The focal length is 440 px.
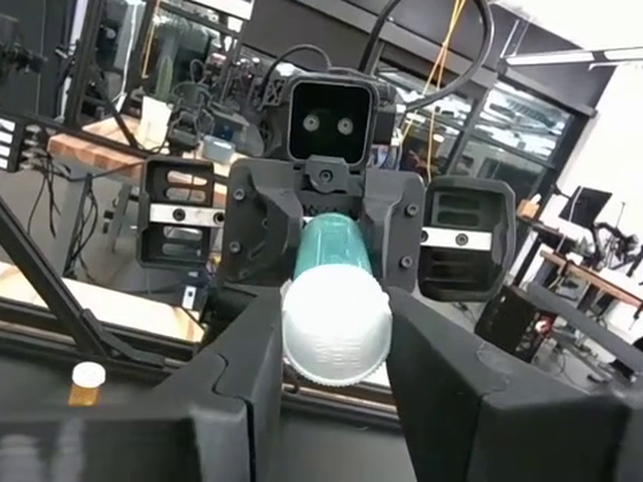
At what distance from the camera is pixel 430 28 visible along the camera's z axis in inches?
167.71

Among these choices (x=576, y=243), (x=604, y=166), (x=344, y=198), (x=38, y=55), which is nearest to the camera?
(x=344, y=198)

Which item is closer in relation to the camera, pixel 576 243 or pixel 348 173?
pixel 348 173

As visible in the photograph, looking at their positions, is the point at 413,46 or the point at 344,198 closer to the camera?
the point at 344,198

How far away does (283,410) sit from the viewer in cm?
53.0

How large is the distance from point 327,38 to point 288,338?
445.0cm

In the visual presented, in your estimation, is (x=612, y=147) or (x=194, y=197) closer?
(x=194, y=197)

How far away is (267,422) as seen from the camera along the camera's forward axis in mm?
75

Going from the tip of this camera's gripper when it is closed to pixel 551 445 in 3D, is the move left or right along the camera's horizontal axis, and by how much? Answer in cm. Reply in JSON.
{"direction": "right", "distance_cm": 2.0}

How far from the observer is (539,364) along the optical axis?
320.5 centimetres

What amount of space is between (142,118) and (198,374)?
201.0 centimetres

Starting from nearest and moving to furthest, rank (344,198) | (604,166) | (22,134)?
(344,198)
(22,134)
(604,166)

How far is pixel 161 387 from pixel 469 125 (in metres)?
5.11

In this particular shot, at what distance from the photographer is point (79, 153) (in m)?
1.34

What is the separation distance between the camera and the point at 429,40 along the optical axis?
14.079 feet

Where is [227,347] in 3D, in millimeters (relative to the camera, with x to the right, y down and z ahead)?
(-16, 18, 73)

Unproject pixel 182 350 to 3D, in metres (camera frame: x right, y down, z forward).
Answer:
(-0.172, 0.135, 0.532)

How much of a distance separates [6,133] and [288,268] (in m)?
1.57

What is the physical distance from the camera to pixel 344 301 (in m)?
0.10

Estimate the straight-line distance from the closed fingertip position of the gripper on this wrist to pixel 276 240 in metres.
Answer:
0.08

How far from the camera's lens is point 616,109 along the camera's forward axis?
16.009 ft

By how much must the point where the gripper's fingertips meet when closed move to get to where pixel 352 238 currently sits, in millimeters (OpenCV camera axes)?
(5, -18, 27)

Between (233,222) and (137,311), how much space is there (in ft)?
1.52

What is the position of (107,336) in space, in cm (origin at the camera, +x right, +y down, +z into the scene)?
(-23.9, 10.7, 47.4)

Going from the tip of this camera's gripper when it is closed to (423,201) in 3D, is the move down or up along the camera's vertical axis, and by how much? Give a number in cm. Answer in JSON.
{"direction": "up", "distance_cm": 3.6}

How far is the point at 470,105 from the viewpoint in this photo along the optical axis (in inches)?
184.44

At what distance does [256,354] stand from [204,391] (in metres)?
0.01
